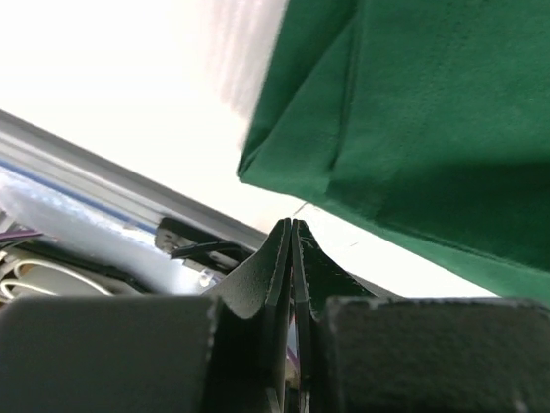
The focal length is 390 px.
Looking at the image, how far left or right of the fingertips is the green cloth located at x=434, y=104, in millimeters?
right by 40

